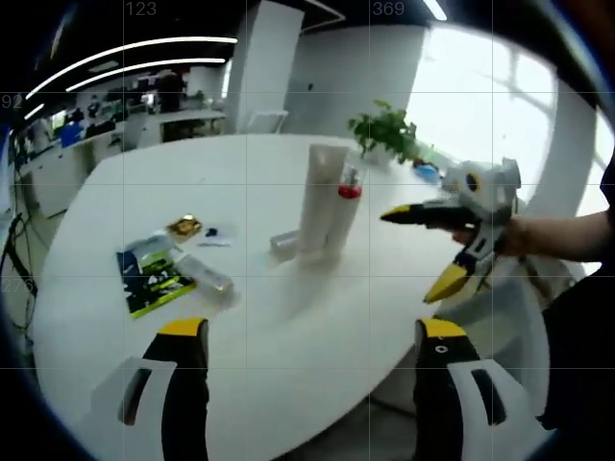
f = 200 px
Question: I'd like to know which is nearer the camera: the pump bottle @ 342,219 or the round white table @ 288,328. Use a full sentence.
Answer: Checking the pump bottle @ 342,219 against the round white table @ 288,328, the one with less depth is the round white table.

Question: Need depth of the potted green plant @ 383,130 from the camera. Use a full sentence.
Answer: The potted green plant @ 383,130 has a depth from the camera of 843 millimeters.

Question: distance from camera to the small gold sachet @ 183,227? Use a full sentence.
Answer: From the lens, the small gold sachet @ 183,227 is about 334 millimeters away.

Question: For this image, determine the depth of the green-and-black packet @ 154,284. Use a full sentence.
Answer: The distance between the lens and the green-and-black packet @ 154,284 is 220 millimeters.

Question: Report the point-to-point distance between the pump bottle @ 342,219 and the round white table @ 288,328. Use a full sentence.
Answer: The vector from the pump bottle @ 342,219 to the round white table @ 288,328 has a length of 171 millimeters.

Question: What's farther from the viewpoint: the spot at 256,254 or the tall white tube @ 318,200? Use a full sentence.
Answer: In this photo, of the spot at 256,254 and the tall white tube @ 318,200, the more distant one is the spot at 256,254.

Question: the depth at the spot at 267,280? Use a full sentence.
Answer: Looking through the camera, the spot at 267,280 is about 288 millimeters away.

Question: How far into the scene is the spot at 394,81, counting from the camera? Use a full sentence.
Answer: Measured from the camera, the spot at 394,81 is 1954 millimeters away.

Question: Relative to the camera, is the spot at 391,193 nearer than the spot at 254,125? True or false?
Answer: True.

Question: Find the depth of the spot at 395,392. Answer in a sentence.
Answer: The distance between the camera and the spot at 395,392 comes out to 178 millimeters.

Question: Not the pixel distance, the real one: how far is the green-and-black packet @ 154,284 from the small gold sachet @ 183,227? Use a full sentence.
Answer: In the real scene, the green-and-black packet @ 154,284 and the small gold sachet @ 183,227 are separated by 142 millimeters, point to point.

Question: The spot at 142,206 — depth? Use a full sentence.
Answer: The estimated depth of the spot at 142,206 from the camera is 352 millimeters.

